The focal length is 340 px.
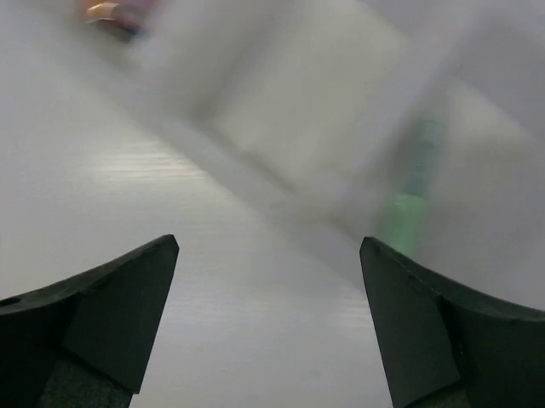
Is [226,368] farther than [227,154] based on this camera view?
Yes

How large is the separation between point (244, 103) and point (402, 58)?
11.9cm

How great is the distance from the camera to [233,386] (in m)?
0.277

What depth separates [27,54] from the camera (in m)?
0.254

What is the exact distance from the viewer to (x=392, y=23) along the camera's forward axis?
237mm

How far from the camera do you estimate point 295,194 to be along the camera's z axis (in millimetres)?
254

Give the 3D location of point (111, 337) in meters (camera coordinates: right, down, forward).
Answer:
(-0.048, 0.039, 0.094)

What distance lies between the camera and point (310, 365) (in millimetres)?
272

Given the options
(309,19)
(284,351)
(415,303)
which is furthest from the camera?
(284,351)

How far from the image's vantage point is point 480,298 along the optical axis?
3.15 inches

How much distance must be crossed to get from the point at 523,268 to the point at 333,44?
0.737 ft

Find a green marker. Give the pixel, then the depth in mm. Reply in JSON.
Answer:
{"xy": [413, 191], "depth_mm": 243}

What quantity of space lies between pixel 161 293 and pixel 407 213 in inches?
7.15

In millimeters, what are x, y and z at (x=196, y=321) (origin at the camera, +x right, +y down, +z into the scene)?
(-68, 98, 271)

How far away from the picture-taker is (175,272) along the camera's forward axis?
0.877 ft

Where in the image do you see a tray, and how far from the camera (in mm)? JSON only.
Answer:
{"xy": [289, 111], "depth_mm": 250}

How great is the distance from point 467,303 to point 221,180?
205 millimetres

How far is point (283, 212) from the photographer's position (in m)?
0.256

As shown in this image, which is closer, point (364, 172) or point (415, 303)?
point (415, 303)
